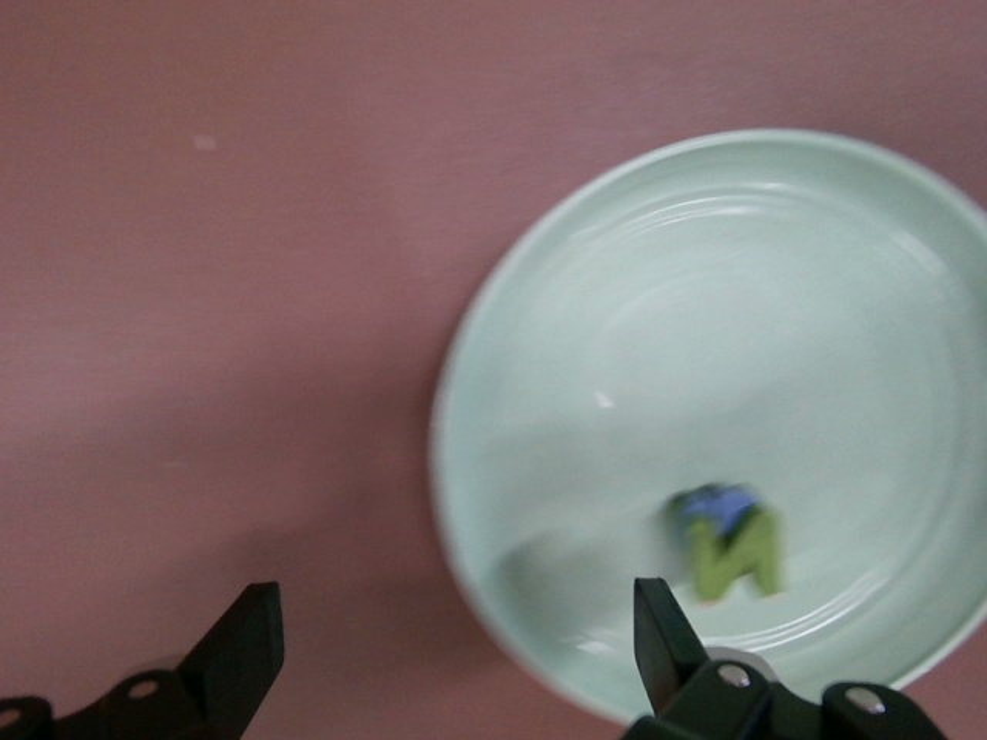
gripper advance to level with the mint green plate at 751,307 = 4.5 centimeters
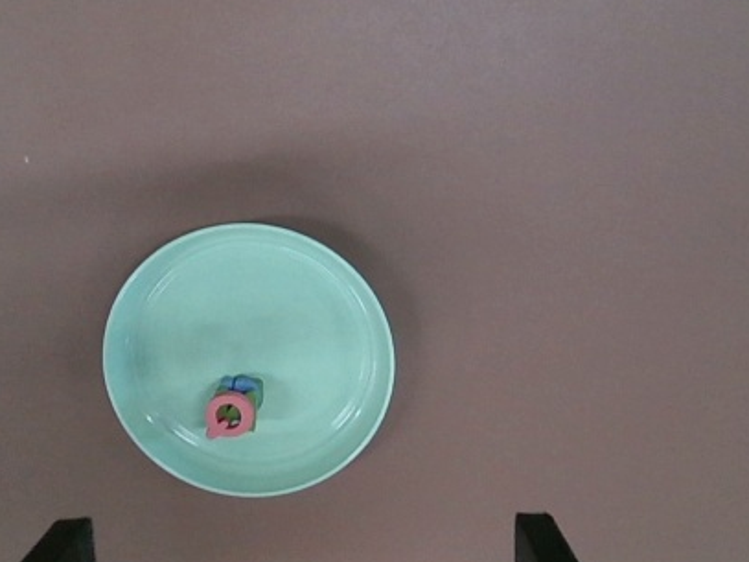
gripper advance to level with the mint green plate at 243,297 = 33.0 centimeters
